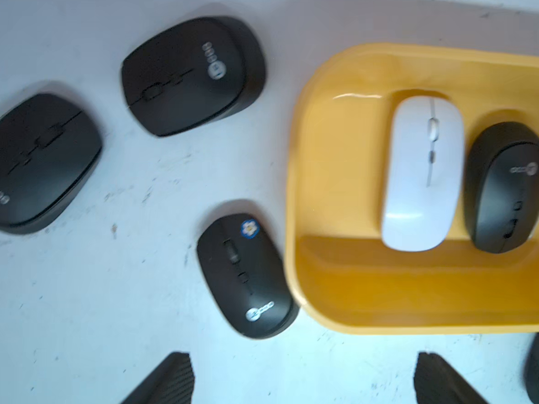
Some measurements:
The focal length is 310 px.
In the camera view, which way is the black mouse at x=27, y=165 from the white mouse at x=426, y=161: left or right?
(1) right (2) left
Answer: 2
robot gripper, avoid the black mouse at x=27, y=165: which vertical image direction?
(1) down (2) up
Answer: 1
